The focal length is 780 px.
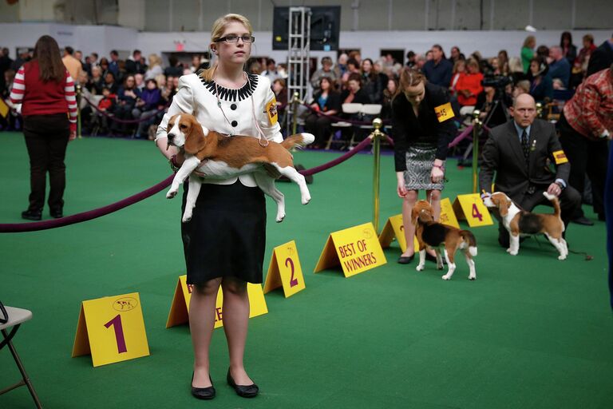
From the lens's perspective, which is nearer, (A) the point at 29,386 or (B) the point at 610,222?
(B) the point at 610,222

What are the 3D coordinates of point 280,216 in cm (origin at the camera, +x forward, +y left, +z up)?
(350, 12, -6)

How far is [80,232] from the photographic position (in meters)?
7.14

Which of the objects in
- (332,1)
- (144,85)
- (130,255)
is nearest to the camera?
(130,255)

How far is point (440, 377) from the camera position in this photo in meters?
3.79

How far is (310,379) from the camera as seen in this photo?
3.76 m

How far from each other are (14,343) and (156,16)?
23543mm

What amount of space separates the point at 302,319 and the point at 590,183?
5.66m

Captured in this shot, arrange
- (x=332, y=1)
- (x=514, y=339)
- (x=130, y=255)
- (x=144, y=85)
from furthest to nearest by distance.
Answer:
1. (x=332, y=1)
2. (x=144, y=85)
3. (x=130, y=255)
4. (x=514, y=339)

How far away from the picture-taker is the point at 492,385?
3701mm

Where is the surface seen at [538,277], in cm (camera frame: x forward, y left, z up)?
(589, -175, -55)

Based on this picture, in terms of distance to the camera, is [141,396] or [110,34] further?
[110,34]

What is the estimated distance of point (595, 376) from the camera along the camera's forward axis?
12.6ft

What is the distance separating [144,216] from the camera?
8031 mm

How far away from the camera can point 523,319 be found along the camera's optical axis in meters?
4.80

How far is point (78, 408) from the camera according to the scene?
3.37 metres

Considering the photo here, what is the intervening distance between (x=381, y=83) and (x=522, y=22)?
7.65 m

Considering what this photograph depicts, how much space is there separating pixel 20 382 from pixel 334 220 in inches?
198

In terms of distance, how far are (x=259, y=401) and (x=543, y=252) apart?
13.2ft

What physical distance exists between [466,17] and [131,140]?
10274 mm

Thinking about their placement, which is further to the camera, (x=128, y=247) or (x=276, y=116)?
(x=128, y=247)

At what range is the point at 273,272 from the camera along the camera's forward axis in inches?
207

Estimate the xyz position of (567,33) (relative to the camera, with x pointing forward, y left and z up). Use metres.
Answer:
(15.72, -5.28, 3.44)
